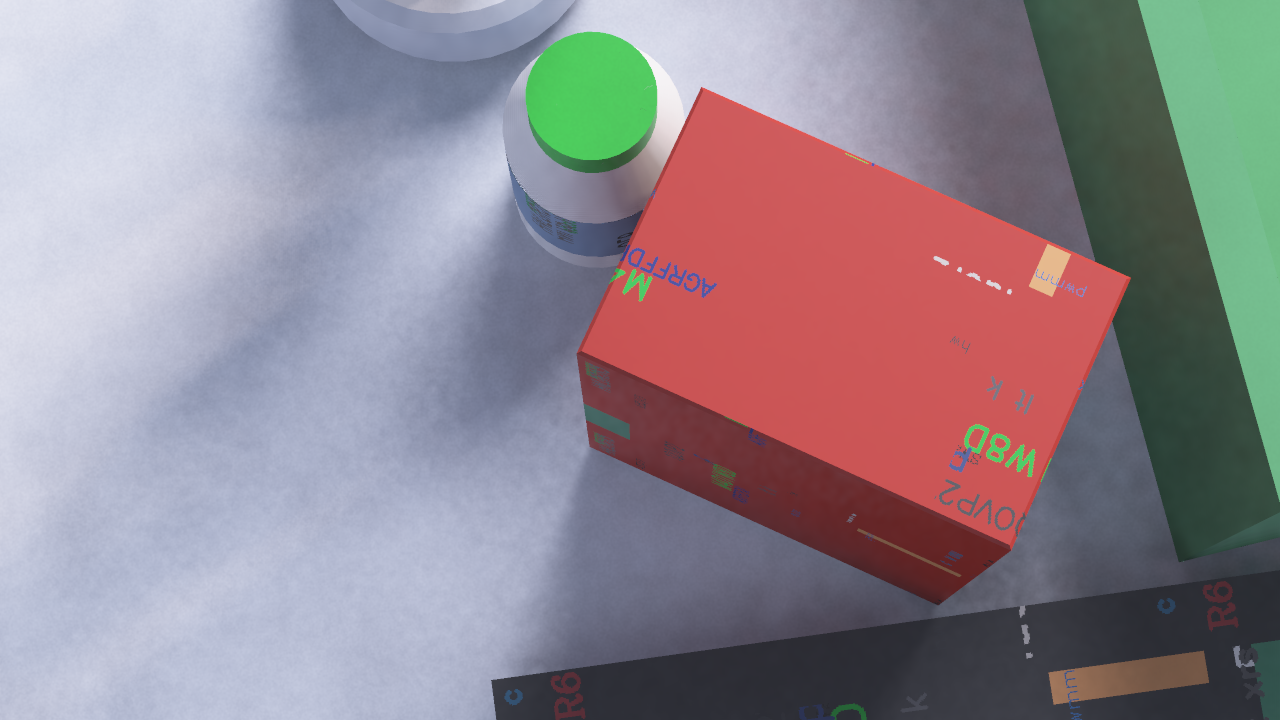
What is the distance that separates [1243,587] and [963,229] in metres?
0.163

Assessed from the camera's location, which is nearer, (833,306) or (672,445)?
(833,306)

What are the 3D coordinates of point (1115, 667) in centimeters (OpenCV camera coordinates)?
(11.6, 7.5, 70.5)

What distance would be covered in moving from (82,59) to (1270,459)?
32.7 centimetres

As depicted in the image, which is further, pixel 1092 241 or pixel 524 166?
pixel 1092 241

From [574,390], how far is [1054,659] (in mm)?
139

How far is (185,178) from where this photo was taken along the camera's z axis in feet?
2.453

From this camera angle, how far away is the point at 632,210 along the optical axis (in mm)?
684

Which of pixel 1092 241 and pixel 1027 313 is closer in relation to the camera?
pixel 1027 313

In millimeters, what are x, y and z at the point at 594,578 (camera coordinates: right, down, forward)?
(-12, 55, 731)

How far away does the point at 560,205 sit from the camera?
679mm

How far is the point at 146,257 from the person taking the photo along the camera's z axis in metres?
0.744

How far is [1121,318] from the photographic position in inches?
28.69

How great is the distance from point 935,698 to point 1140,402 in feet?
0.308

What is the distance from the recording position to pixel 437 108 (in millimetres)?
751

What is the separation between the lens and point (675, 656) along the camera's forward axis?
706 mm

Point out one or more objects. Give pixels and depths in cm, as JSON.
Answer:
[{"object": "box", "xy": [840, 351], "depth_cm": 59.0}]

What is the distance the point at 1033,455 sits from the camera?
0.587 meters
